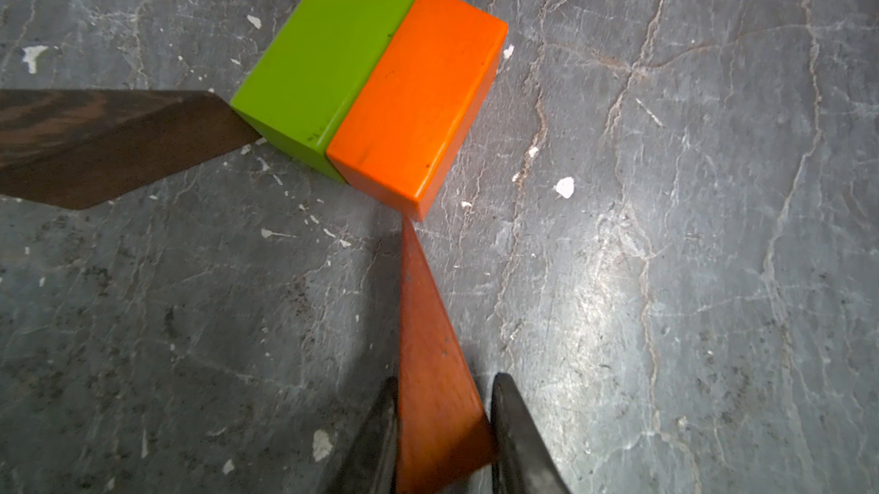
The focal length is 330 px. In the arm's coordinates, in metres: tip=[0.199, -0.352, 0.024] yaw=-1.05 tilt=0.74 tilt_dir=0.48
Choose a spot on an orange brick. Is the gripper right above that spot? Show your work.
Orange brick: pixel (400, 133)
Going straight down, the gripper lands at: (448, 398)
Error right in the picture ≈ -0.013 m
Error up in the picture ≈ 0.067 m
Picture right, in the arm's axes = (cos(yaw), sin(yaw)) = (cos(-1.05), sin(-1.05)) = (0.498, -0.867)
Picture up, in the arm's axes = (-sin(yaw), cos(yaw)) = (0.867, 0.498)
Move = error right × picture right + error up × picture up = -0.013 × (0.498, -0.867) + 0.067 × (0.867, 0.498) = (0.052, 0.045) m
Target = tip + move = (0.199, -0.352) + (0.052, 0.045) = (0.251, -0.307) m
Length of the move = √(0.052² + 0.045²) = 0.069 m
Lined up (within 0.02 m)? 0.069 ≥ 0.02, so no
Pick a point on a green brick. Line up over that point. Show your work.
Green brick: pixel (305, 82)
Going straight down, the gripper lands at: (448, 398)
Error right in the picture ≈ -0.040 m
Error up in the picture ≈ 0.081 m
Picture right, in the arm's axes = (cos(yaw), sin(yaw)) = (cos(-1.05), sin(-1.05)) = (0.498, -0.867)
Picture up, in the arm's axes = (-sin(yaw), cos(yaw)) = (0.867, 0.498)
Move = error right × picture right + error up × picture up = -0.040 × (0.498, -0.867) + 0.081 × (0.867, 0.498) = (0.050, 0.075) m
Target = tip + move = (0.199, -0.352) + (0.050, 0.075) = (0.249, -0.277) m
Length of the move = √(0.050² + 0.075²) = 0.090 m
Already lined up (within 0.02 m)? 0.090 ≥ 0.02, so no
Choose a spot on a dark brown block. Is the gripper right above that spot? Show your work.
Dark brown block: pixel (69, 148)
Going straight down, the gripper lands at: (448, 398)
Error right in the picture ≈ -0.102 m
Error up in the picture ≈ 0.063 m
Picture right, in the arm's axes = (cos(yaw), sin(yaw)) = (cos(-1.05), sin(-1.05)) = (0.498, -0.867)
Picture up, in the arm's axes = (-sin(yaw), cos(yaw)) = (0.867, 0.498)
Move = error right × picture right + error up × picture up = -0.102 × (0.498, -0.867) + 0.063 × (0.867, 0.498) = (0.004, 0.120) m
Target = tip + move = (0.199, -0.352) + (0.004, 0.120) = (0.203, -0.232) m
Length of the move = √(0.004² + 0.120²) = 0.120 m
Lined up (within 0.02 m)? 0.120 ≥ 0.02, so no
